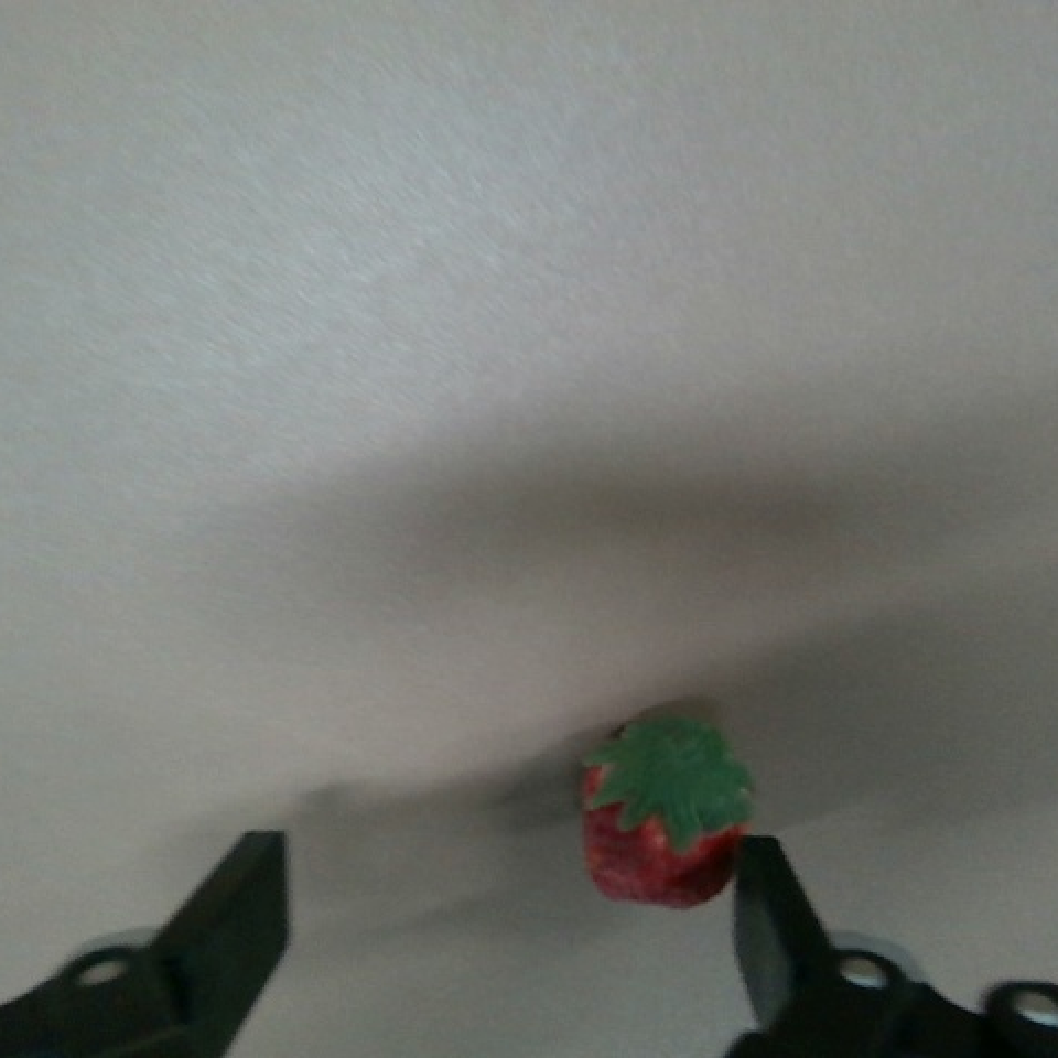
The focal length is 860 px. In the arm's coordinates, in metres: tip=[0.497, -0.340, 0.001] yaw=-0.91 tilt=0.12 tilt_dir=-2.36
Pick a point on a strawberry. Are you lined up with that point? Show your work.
Strawberry: pixel (666, 807)
Going straight down, the gripper lands at: (512, 844)
Error right in the picture ~ 0.028 m
Error up in the picture ~ 0.019 m
Picture right, in the arm's axes = (cos(yaw), sin(yaw)) = (cos(-0.91), sin(-0.91)) = (0.614, -0.790)
Picture up, in the arm's axes = (-sin(yaw), cos(yaw)) = (0.790, 0.614)
Move = error right * picture right + error up * picture up = 0.028 * (0.614, -0.790) + 0.019 * (0.790, 0.614) = (0.032, -0.010) m
Target = tip + move = (0.497, -0.340) + (0.032, -0.010) = (0.529, -0.350) m
Distance to move = sqrt(0.032**2 + (-0.010)**2) = 0.034 m
Lined up (within 0.02 m)? 0.034 >= 0.02, so no
